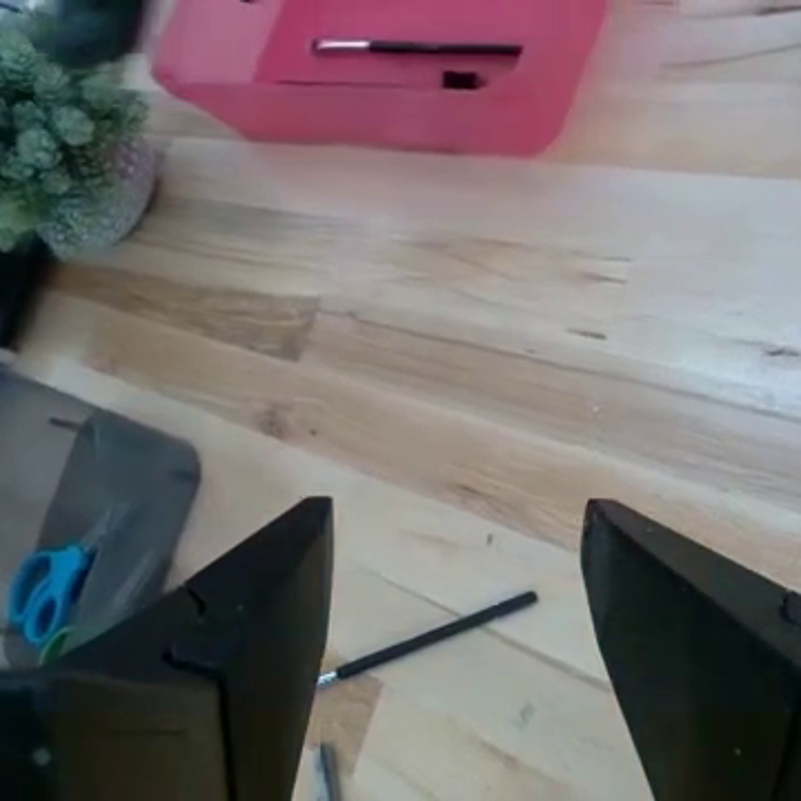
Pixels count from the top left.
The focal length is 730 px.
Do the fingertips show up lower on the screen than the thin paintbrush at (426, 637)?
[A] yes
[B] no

B

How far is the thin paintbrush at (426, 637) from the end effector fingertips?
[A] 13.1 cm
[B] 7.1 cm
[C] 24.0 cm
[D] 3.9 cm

C

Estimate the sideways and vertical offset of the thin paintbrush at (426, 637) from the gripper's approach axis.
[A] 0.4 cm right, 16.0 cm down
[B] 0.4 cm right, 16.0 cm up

A

